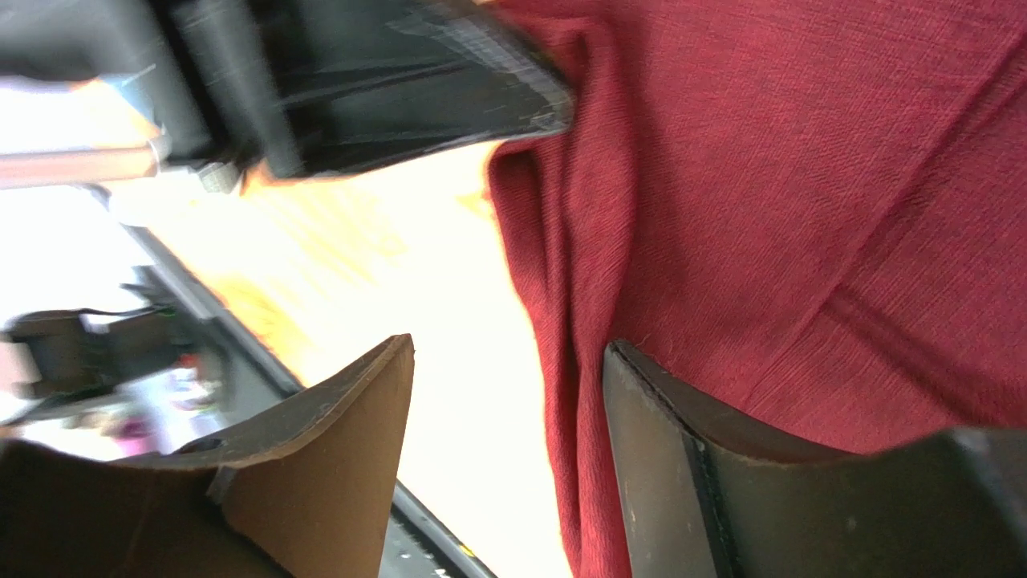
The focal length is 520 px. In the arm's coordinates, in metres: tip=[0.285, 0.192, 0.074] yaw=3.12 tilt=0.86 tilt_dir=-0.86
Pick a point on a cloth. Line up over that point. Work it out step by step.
Cloth: pixel (765, 223)
Where the gripper would land: (592, 302)
Offset right in the image ≈ 0.052 m
Offset up in the image ≈ 0.033 m
Image right, in the arm's axes = (cos(yaw), sin(yaw)) = (cos(3.12), sin(3.12)) = (-1.000, 0.022)
Image up, in the arm's axes = (-sin(yaw), cos(yaw)) = (-0.022, -1.000)
Move = offset right × image right + offset up × image up = 0.052 × (-1.000, 0.022) + 0.033 × (-0.022, -1.000) = (-0.053, -0.032) m
New position = tip + move = (0.285, 0.192) + (-0.053, -0.032) = (0.232, 0.160) m
Length of the move = √((-0.053)² + (-0.032)²) = 0.062 m
Lined up before moving (within 0.02 m)? 0.062 ≥ 0.02, so no
